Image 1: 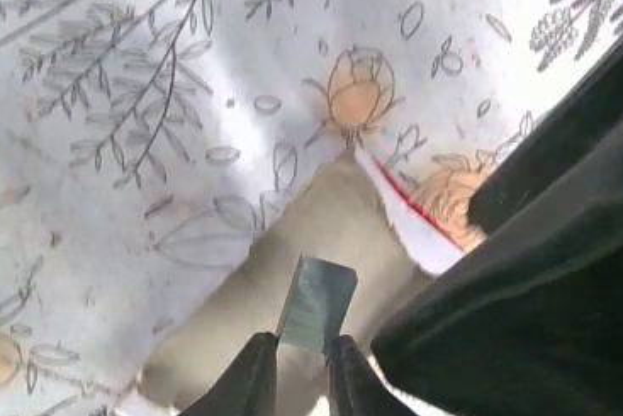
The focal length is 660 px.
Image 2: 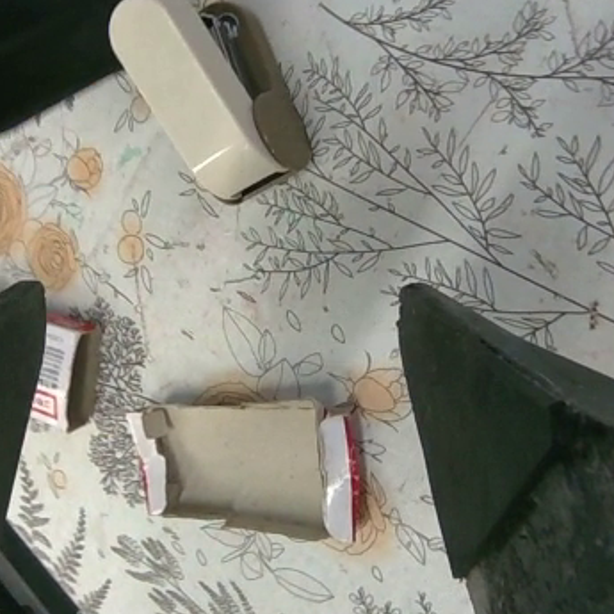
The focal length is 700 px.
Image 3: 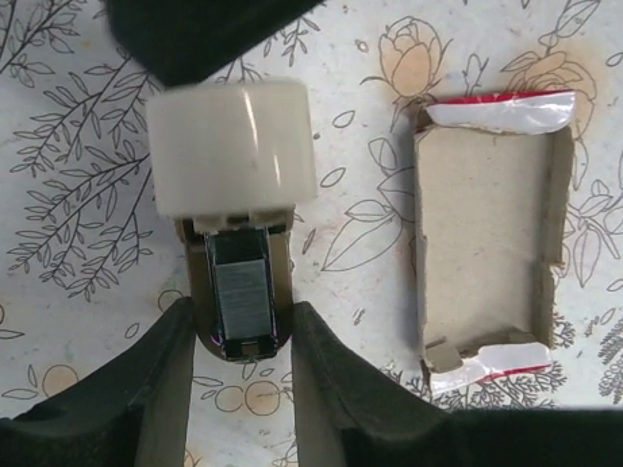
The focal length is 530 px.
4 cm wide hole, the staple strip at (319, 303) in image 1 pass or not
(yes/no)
yes
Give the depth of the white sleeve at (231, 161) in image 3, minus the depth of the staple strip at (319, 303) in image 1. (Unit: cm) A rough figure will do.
-5 cm
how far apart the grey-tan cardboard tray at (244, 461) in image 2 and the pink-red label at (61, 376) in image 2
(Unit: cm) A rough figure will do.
8 cm
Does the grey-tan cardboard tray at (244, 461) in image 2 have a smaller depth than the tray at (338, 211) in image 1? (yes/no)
no
